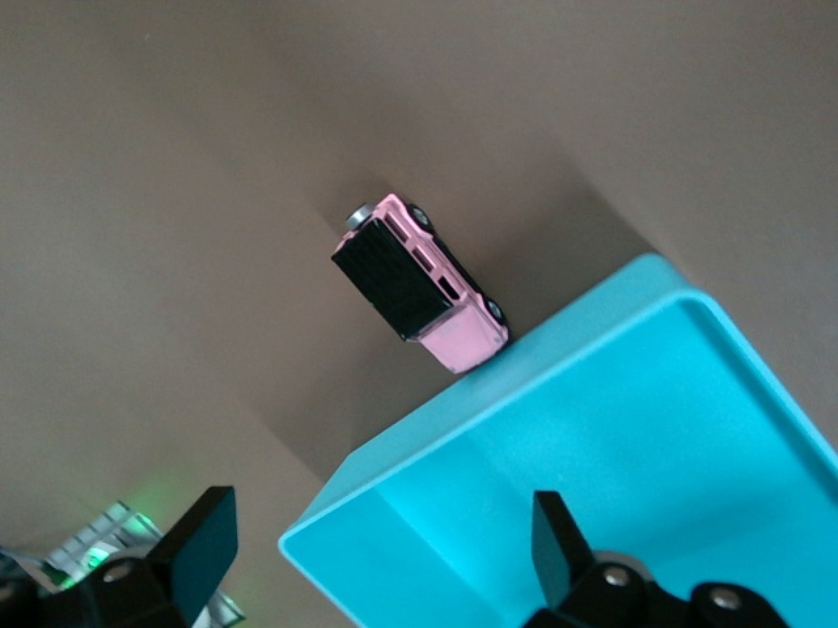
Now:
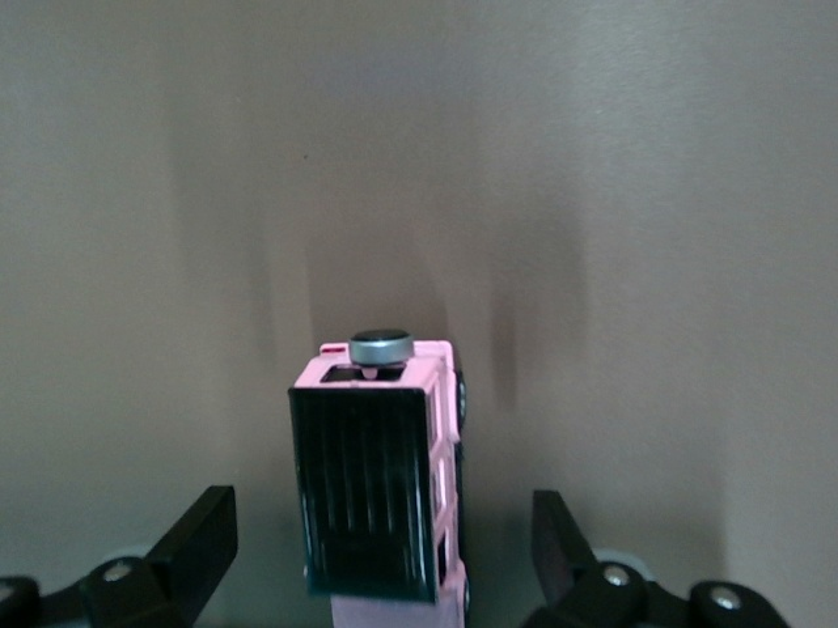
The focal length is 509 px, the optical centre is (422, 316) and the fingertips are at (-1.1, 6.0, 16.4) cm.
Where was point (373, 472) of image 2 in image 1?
[384, 265]
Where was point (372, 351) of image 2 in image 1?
[355, 219]
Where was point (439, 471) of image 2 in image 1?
[418, 251]
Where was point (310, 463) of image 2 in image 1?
[360, 282]
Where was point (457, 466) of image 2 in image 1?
[443, 250]
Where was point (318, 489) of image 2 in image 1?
[370, 290]
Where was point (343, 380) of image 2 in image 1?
[349, 239]
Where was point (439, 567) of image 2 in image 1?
[445, 290]
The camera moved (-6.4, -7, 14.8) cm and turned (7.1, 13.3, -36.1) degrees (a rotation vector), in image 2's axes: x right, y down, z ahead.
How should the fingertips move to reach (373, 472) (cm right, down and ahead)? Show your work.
In image 1: (384, 265)
Lens distortion: small
Corrected for the turn = (384, 265) rotated by (-7.1, -13.3, 36.1) degrees = (289, 274)
Shift in y = 274 - 472 = -198 px
Pixels from centre = 274 - 316 = -42 px
Depth = (focal length × move down - pixels from centre × move ahead) / shift = (509 × (-7) - (-42) × 14.8) / (-198) = (-3563 - (-621.6)) / (-198) = -2941.4 / (-198) = 14.9 cm
Right of the camera = (x - centre x) × depth / focal length = (373 - 422) × 14.9 / 509 = -1.4 cm
Down from the camera = (y - centre y) × depth / focal length = (472 - 316) × 14.9 / 509 = 4.6 cm
From the fingertips = (right, down, depth) - fingertips = (-1.4, 4.6, 14.9) - (-1.1, 6.0, 16.4) = (-0.3, -1.4, -1.5) cm
Between the fingers? maybe
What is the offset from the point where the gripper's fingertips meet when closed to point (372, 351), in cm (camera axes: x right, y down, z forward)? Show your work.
In image 1: (355, 219)
Lens distortion: small
Corrected for the turn = (355, 219) rotated by (-7.1, -13.3, 36.1) degrees = (294, 219)
Shift in y = 219 - 351 = -132 px
Pixels from centre = 219 - 316 = -97 px
Depth = (focal length × move down - pixels from centre × move ahead) / shift = (509 × (-7) - (-97) × 14.8) / (-132) = (-3563 - (-1435.6)) / (-132) = -2127.4 / (-132) = 16.1 cm
Right of the camera = (x - centre x) × depth / focal length = (372 - 422) × 16.1 / 509 = -1.6 cm
Down from the camera = (y - centre y) × depth / focal length = (351 - 316) × 16.1 / 509 = 1.1 cm
From the fingertips = (right, down, depth) - fingertips = (-1.6, 1.1, 16.1) - (-1.1, 6.0, 16.4) = (-0.5, -4.9, -0.3) cm
Between the fingers? no
